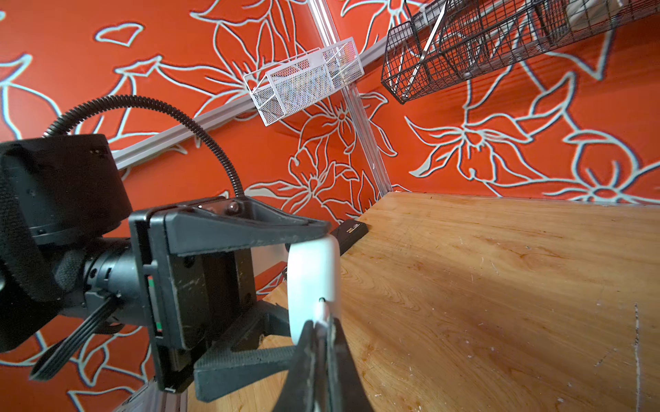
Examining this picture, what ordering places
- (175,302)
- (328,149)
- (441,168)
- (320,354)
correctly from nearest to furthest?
(320,354) → (175,302) → (441,168) → (328,149)

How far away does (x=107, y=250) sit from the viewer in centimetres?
15.4

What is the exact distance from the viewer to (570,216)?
399 mm

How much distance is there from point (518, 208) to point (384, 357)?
1.287 feet

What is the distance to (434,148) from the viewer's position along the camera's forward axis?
628 millimetres

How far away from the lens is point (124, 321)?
0.144 meters

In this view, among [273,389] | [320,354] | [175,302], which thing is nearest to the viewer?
[320,354]

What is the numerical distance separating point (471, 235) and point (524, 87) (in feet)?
0.893

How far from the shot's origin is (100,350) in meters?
0.479

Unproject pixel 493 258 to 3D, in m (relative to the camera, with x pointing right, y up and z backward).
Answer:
(0.295, -0.093, -0.398)

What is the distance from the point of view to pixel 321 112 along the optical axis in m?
0.706

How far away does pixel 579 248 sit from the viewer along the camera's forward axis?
344mm

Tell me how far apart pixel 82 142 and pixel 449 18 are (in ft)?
1.835

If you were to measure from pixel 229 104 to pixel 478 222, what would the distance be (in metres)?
0.616

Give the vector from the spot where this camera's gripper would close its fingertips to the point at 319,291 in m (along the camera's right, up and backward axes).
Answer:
(-0.002, 0.010, -0.017)

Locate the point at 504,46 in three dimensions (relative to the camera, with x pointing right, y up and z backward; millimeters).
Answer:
(317, 252, -402)

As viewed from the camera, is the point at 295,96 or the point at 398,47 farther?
the point at 398,47

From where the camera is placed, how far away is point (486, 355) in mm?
284

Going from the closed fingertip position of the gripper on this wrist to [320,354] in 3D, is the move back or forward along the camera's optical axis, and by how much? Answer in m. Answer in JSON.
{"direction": "back", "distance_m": 0.019}

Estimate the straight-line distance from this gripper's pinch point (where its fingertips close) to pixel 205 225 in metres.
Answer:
0.073

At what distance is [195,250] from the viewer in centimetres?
11.7

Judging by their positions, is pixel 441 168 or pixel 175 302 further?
pixel 441 168

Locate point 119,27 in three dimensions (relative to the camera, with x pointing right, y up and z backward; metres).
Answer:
(-0.410, 0.325, -0.463)

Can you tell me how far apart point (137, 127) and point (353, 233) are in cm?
54.9

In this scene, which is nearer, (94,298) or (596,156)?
(94,298)

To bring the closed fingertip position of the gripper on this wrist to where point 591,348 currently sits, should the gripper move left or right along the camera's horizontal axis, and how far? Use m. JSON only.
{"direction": "right", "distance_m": 0.288}

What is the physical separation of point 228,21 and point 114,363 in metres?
0.765
